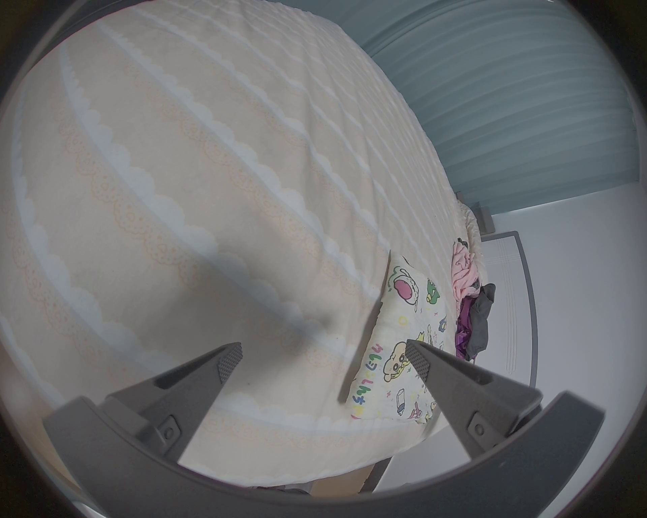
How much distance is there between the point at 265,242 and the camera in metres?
0.129

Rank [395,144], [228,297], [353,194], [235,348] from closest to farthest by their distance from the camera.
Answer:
[235,348]
[228,297]
[353,194]
[395,144]

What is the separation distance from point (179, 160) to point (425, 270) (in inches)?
16.10

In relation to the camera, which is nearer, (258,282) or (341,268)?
(258,282)

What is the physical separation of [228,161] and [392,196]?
26.0 cm

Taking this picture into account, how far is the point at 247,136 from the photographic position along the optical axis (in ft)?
0.418

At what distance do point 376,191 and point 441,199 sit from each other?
1.856 ft

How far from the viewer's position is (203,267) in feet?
0.322

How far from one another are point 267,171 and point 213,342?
137mm

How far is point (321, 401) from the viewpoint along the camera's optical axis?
13.3 centimetres

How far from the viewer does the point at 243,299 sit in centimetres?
11.2

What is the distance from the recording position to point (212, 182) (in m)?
0.107

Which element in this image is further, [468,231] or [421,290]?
[468,231]

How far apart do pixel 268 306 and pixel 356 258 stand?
11.2 centimetres

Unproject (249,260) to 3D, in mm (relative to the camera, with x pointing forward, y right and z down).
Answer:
(119, -52, 1)

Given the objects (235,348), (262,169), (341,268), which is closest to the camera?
(235,348)

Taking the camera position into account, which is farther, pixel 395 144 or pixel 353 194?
pixel 395 144

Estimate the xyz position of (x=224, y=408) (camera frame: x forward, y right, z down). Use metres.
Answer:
(0.085, -0.066, 0.100)

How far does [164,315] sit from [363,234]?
0.669 ft

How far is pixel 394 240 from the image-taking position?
0.855 ft

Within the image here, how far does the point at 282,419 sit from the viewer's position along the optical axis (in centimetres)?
10.7

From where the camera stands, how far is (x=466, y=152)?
963 millimetres

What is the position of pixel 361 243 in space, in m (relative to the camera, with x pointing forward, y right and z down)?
(0.205, 0.046, -0.018)
